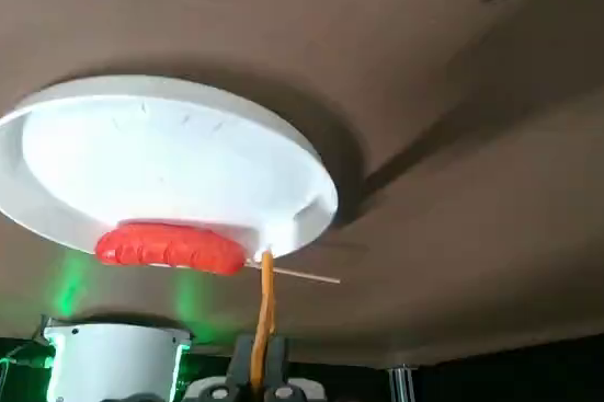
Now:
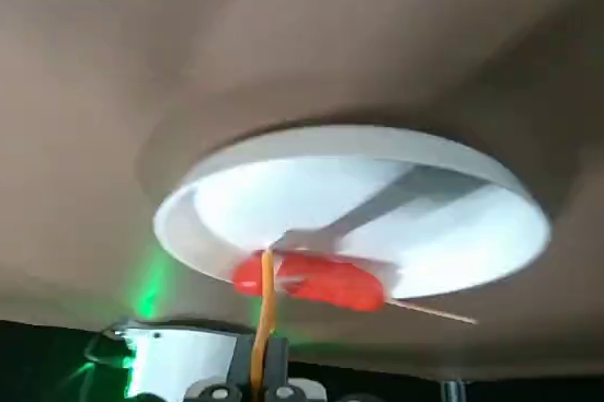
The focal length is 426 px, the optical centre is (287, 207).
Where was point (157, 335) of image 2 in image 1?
[75, 331]
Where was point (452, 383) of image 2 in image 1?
[399, 371]
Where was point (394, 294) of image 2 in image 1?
[255, 257]
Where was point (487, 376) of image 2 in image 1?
[427, 360]
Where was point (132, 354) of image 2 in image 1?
[52, 353]
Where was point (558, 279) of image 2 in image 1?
[414, 237]
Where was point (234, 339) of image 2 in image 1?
[156, 331]
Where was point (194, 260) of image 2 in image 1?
[45, 228]
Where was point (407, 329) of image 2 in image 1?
[318, 308]
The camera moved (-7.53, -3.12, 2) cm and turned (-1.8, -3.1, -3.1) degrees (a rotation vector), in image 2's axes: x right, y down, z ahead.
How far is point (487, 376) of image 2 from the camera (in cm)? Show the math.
Match in image 1: (427, 360)
Lens distortion: small
With the camera's turn undone = (427, 360) rotated by (1.8, 3.1, 3.1) degrees = (443, 356)
Parallax in x = 443 - 487 = -44 px
Pixels from centre = 443 - 287 = 156 px
Depth = (focal length * move right - pixels from centre * move ahead) / parallax = (426 * (-7.53) - 156 * 2) / (-44) = (-3207.78 - 312) / (-44) = -3519.78 / (-44) = 80.0 cm
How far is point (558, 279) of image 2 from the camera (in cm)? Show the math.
Match in image 1: (414, 237)
Lens distortion: small
With the camera's turn undone = (414, 237) rotated by (1.8, 3.1, 3.1) degrees = (438, 232)
Parallax in x = 438 - 558 = -120 px
Pixels from centre = 438 - 287 = 151 px
Depth = (focal length * move right - pixels from centre * move ahead) / parallax = (426 * (-7.53) - 151 * 2) / (-120) = (-3207.78 - 302) / (-120) = -3509.78 / (-120) = 29.2 cm
